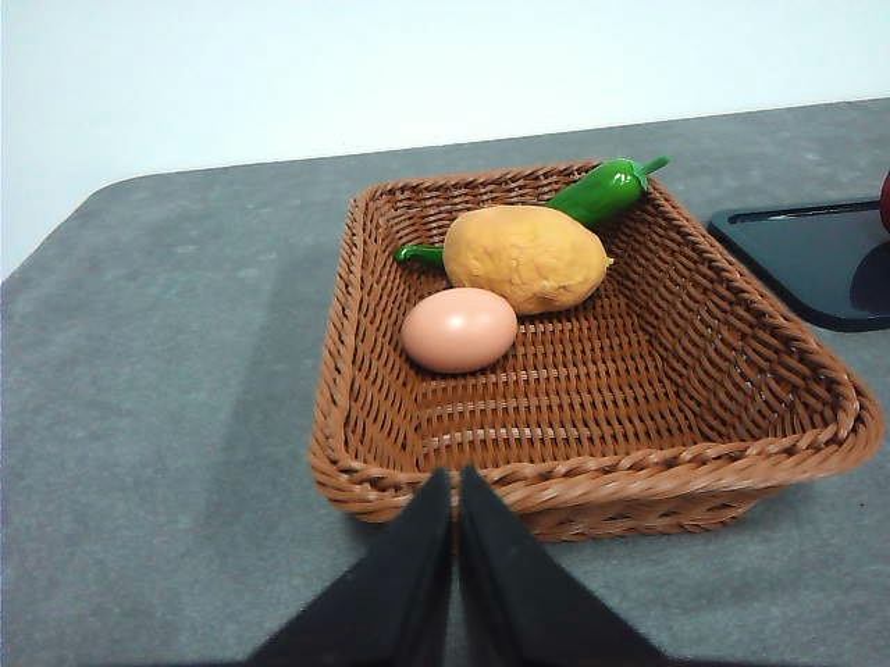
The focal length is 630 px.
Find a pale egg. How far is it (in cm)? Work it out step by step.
Pixel: (459, 330)
Endpoints: (401, 330), (516, 330)
Span in the image = 516 - 401 = 115 px
Actual span ≈ 5.8 cm
Distance = focal length · actual span / span in the image = 630 · 5.8 / 115 = 31.8 cm
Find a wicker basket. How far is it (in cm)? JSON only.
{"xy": [779, 402], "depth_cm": 24.9}
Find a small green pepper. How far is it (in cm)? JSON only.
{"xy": [600, 191], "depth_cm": 38.6}
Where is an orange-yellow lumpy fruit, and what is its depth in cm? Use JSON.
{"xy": [524, 257], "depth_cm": 33.6}
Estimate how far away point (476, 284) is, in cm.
34.9
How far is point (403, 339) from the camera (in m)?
0.32
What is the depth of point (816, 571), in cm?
23.5
